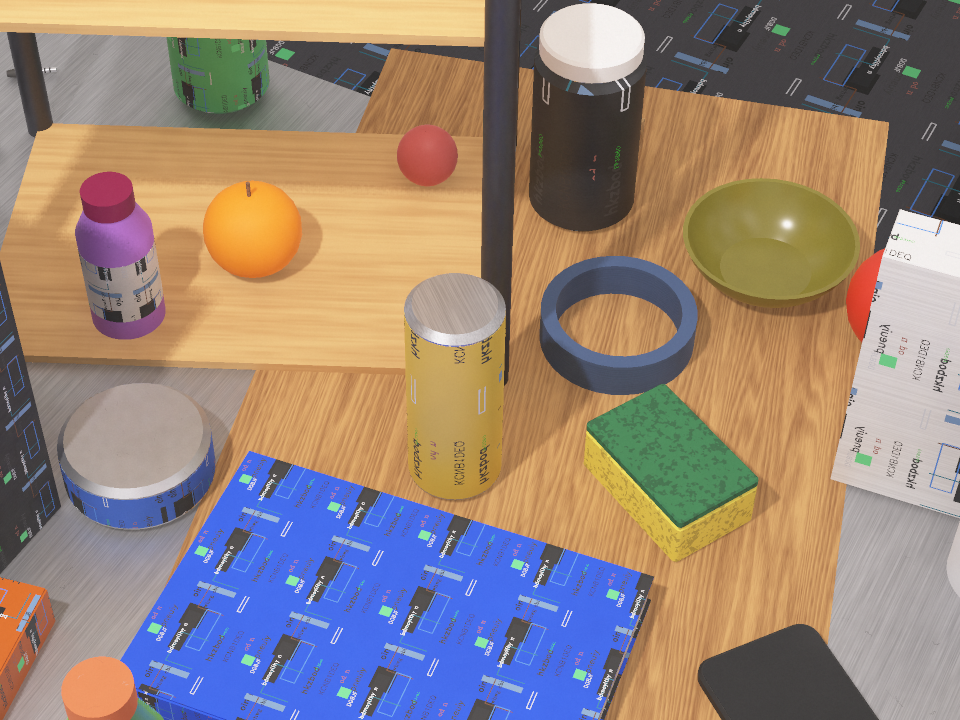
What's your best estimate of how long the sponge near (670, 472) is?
~9.3 cm.
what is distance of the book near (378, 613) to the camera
~96.7 cm.
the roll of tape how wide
~9.2 cm.
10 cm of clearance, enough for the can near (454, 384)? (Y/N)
Y.
